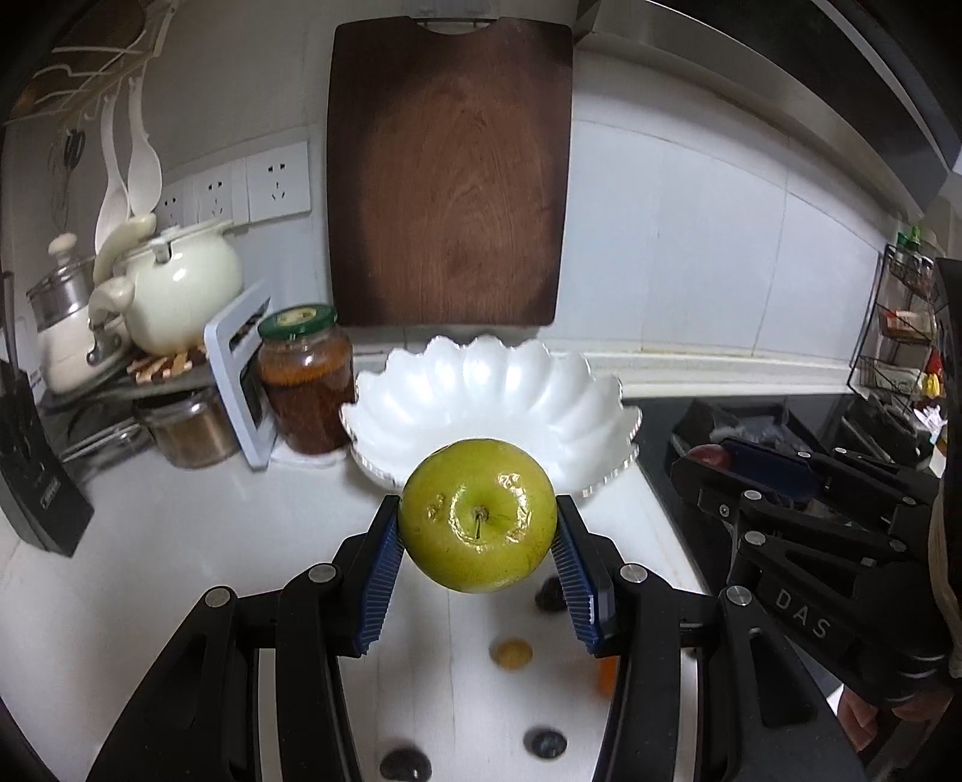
For the cream kettle @ (172,281) versus the green apple-like fruit, the deeper object is the cream kettle.
The range from the camera to the white scalloped bowl is 17 inches.
